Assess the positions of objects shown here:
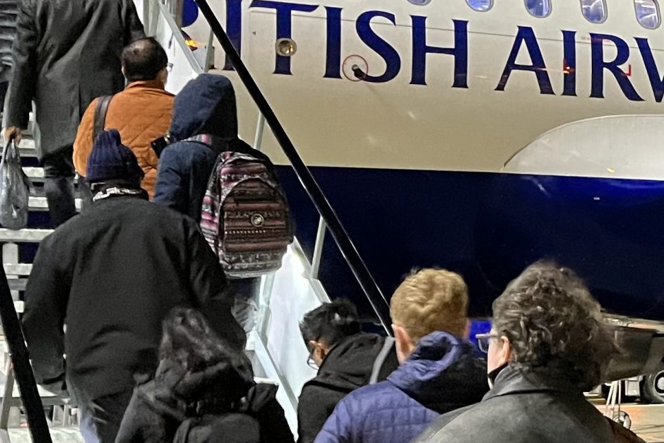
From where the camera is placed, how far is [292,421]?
5179 mm

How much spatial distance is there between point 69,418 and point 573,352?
3.24 m

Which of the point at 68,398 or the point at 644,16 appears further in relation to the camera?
the point at 644,16

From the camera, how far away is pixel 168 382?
3205 millimetres

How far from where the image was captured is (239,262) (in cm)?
415

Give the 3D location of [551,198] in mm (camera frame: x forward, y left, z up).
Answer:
(8246, -1325, 137)

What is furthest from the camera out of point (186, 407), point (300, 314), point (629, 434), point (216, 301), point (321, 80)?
point (321, 80)

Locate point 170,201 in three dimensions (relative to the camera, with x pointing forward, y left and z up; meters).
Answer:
(4.27, 0.50, 0.06)

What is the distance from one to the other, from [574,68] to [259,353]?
3.78m

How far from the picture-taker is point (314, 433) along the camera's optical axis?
3535mm

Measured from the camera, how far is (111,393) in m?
3.68

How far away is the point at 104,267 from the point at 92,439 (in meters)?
0.51

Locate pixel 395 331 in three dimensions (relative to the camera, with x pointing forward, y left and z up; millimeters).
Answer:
(3356, -155, -269)

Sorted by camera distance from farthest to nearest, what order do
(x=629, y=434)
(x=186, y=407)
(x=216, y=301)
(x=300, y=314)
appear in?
(x=300, y=314)
(x=216, y=301)
(x=186, y=407)
(x=629, y=434)

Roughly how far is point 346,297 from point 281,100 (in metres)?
1.21

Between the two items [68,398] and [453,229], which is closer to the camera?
[68,398]

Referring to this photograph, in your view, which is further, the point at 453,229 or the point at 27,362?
the point at 453,229

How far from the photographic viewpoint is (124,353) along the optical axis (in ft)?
12.1

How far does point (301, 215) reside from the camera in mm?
7503

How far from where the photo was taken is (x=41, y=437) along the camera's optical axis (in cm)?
334

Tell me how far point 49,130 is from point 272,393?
219cm

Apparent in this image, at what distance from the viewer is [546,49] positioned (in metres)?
8.22

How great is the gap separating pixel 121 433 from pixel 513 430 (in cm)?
125
